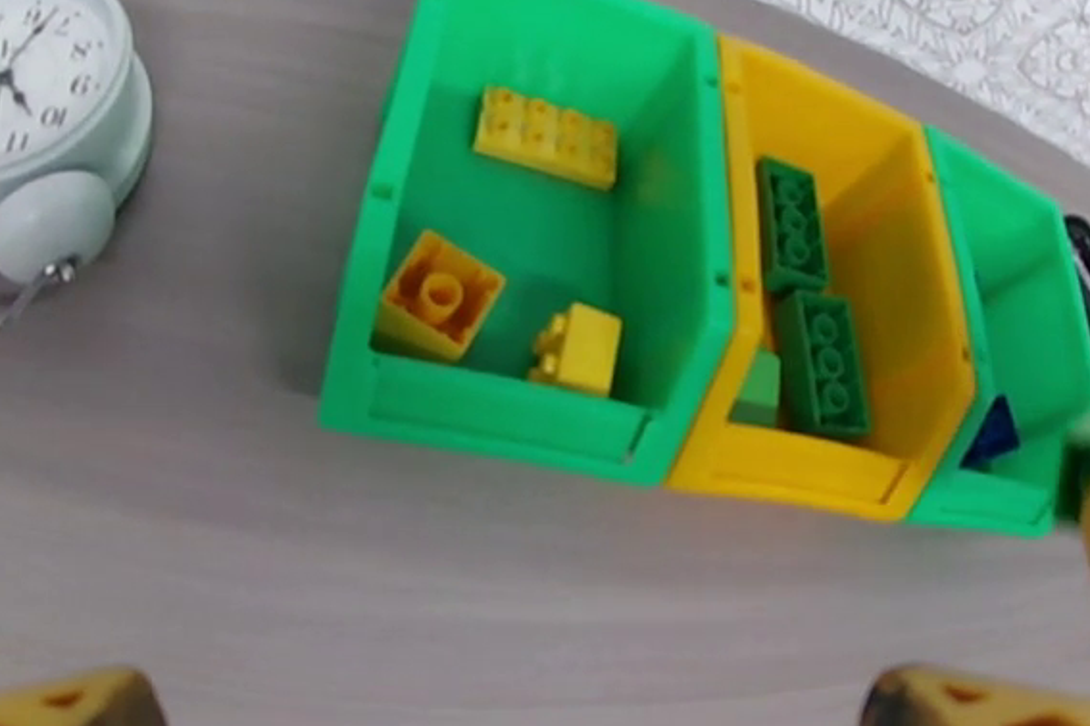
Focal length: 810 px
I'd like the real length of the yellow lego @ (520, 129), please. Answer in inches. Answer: 2.4
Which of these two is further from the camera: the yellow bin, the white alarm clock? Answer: yellow bin
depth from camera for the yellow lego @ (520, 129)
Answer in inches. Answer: 13.3
